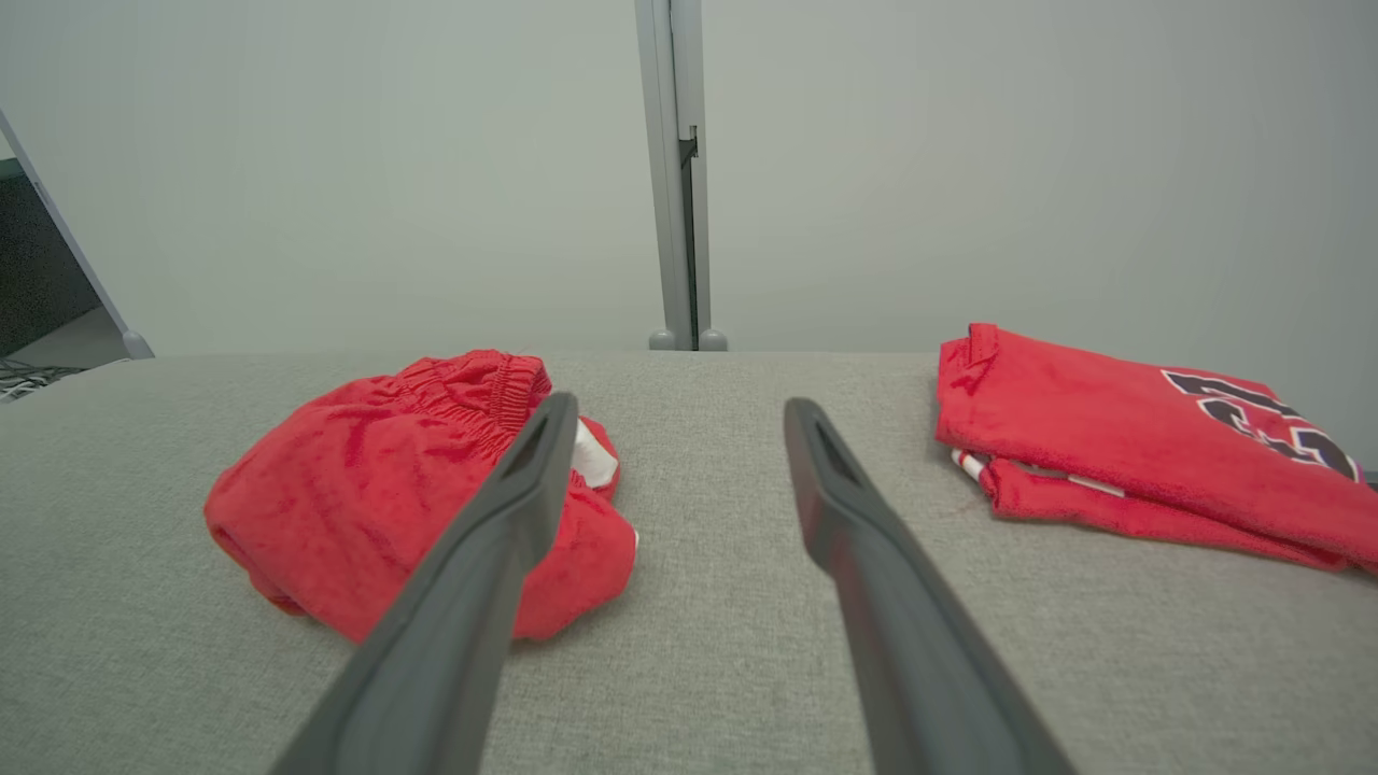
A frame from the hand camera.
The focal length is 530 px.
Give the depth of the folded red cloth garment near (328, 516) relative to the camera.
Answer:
The folded red cloth garment near (328, 516) sits about 191 mm away.
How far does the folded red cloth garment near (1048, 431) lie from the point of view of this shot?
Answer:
270 mm.
